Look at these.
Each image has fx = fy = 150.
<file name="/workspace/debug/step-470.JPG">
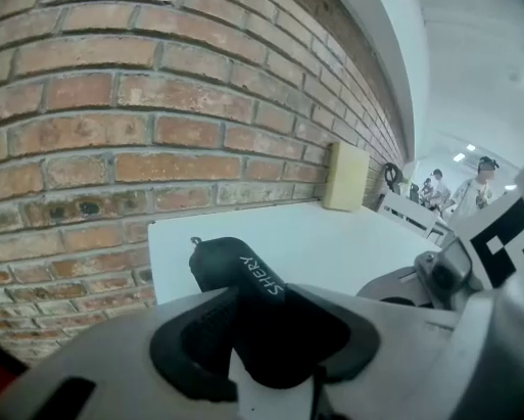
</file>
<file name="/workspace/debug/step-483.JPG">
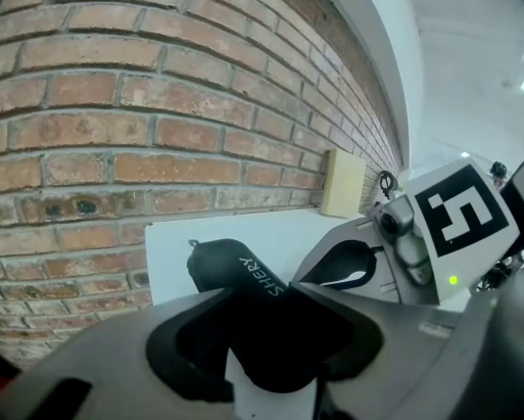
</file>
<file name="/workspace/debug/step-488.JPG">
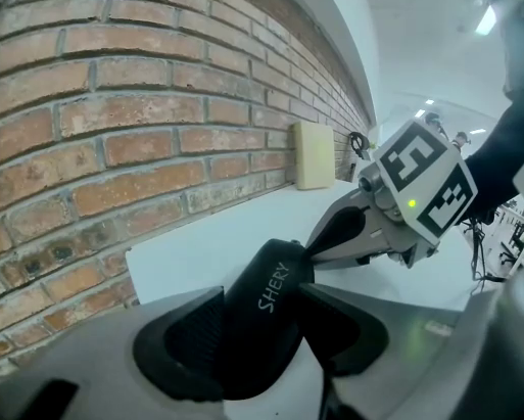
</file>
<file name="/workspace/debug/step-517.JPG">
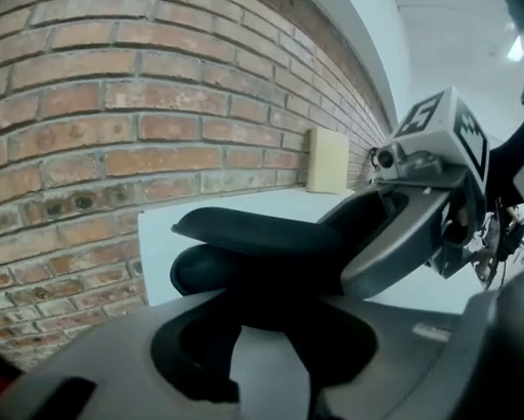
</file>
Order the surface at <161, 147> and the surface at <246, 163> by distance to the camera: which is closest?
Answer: surface at <161, 147>
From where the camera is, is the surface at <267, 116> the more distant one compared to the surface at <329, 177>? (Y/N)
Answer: N
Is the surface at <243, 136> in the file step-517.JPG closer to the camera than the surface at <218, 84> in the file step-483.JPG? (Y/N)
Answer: N
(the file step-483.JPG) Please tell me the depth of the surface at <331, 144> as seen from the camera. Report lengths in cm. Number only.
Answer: 49.6
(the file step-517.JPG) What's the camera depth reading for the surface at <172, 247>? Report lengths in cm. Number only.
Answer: 18.7
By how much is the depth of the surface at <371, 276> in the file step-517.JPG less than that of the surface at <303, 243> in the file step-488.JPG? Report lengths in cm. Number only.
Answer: 18.4
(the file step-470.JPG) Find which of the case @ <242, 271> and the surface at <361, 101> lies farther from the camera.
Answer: surface at <361, 101>
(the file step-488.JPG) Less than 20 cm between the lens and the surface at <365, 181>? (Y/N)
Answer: Y
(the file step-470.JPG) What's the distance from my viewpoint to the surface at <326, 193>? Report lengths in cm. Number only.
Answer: 49.6
